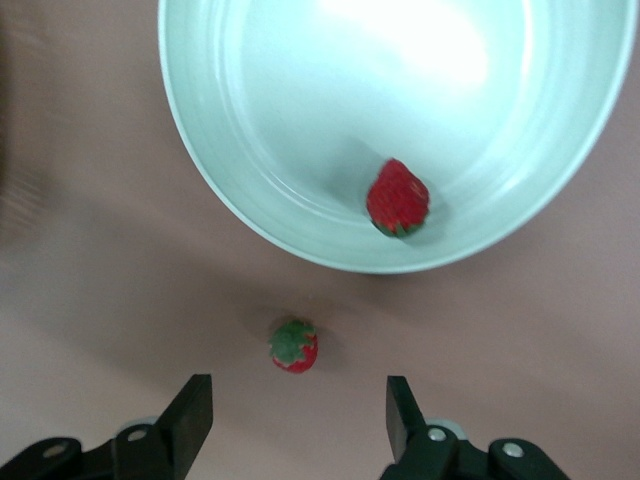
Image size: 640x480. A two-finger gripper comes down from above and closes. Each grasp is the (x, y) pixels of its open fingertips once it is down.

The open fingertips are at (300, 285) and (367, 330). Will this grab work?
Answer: No

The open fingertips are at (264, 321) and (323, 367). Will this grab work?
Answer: Yes

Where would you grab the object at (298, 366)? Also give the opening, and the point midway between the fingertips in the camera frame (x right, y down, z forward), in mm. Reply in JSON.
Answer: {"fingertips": [[239, 333], [351, 352]], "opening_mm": 74, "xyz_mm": [-19, 64, 253]}

